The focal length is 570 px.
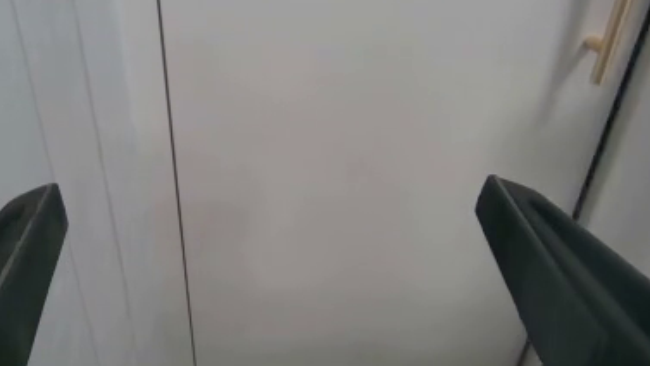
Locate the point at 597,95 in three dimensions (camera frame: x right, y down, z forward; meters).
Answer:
(0.287, -0.091, 0.663)

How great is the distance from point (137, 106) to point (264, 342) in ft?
1.279

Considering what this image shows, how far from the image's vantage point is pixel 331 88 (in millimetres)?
602

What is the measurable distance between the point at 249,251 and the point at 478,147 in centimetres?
29.2

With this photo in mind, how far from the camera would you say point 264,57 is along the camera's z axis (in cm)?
57.2

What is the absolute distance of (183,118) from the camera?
590 millimetres

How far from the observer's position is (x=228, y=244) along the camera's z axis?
681 mm

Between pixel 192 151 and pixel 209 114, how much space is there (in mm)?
48

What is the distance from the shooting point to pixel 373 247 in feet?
2.377

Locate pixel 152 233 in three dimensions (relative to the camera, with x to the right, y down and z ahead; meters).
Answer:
(-0.208, 0.061, 0.655)

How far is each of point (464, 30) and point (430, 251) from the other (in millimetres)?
280

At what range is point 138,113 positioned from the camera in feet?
1.883

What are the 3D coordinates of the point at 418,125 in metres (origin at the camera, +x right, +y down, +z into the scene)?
(0.098, -0.062, 0.645)

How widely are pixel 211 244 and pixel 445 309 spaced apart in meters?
0.346

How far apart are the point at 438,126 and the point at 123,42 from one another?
13.63 inches

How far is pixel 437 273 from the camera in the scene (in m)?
0.766

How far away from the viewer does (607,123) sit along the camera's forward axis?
68.2 centimetres

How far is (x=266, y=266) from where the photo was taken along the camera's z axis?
71.2 cm
